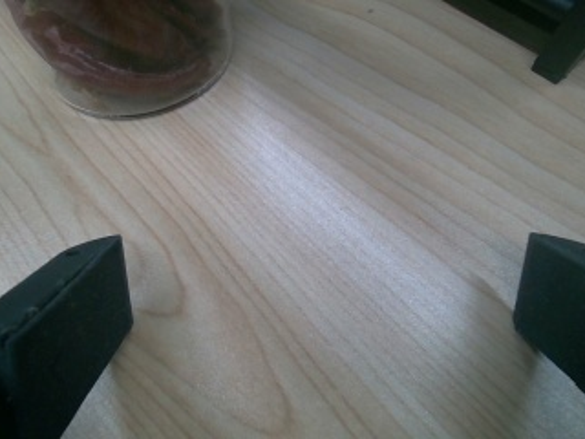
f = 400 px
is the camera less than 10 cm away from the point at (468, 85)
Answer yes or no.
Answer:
No.
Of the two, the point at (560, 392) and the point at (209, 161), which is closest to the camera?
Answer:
The point at (560, 392).
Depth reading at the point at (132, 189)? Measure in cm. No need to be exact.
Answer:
Approximately 11 cm.
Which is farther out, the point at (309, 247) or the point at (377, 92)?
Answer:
The point at (377, 92).
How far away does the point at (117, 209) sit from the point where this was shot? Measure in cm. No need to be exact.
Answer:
Approximately 11 cm.
